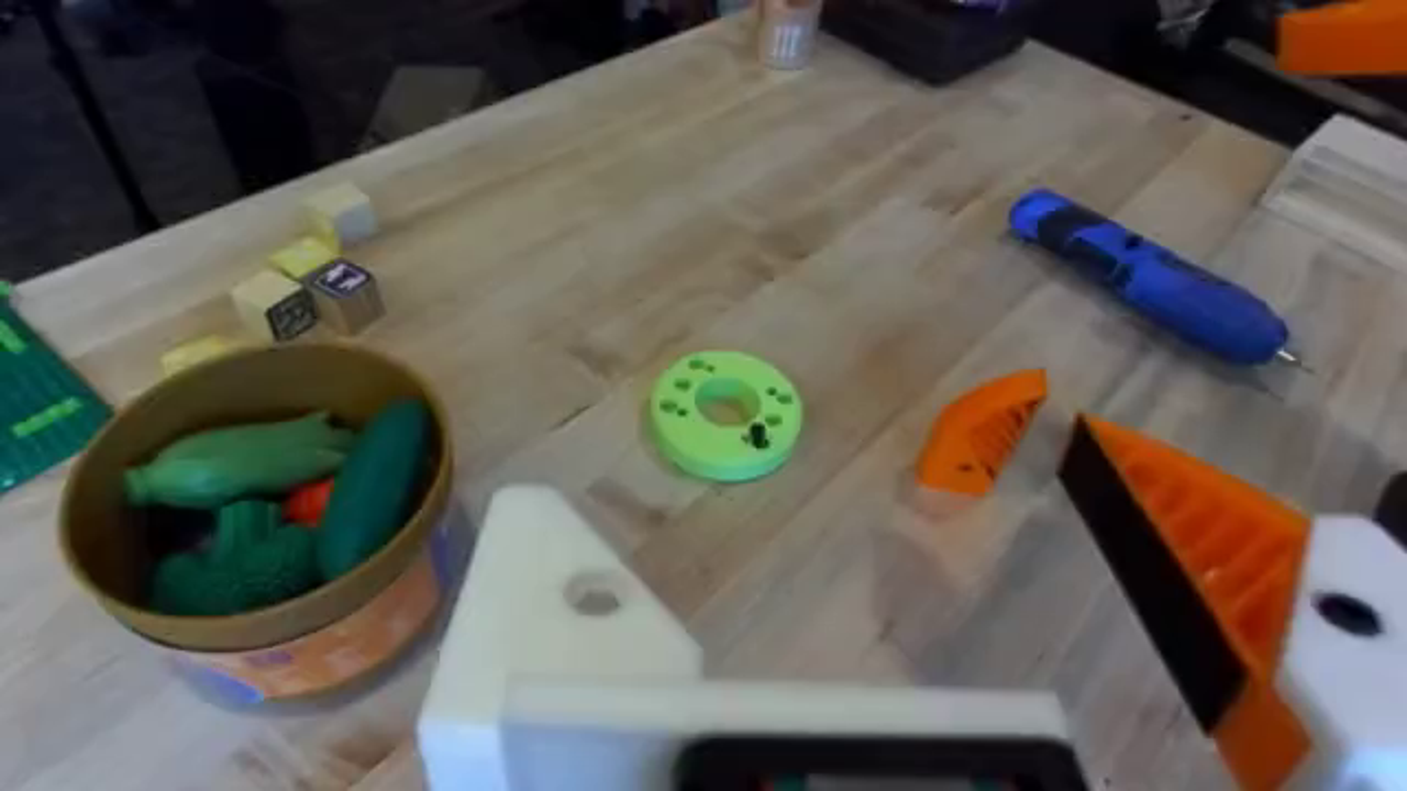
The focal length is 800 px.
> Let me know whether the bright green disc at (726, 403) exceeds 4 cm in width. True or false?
true
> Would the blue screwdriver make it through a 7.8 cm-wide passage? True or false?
true
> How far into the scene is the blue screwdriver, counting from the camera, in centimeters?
54.6 cm
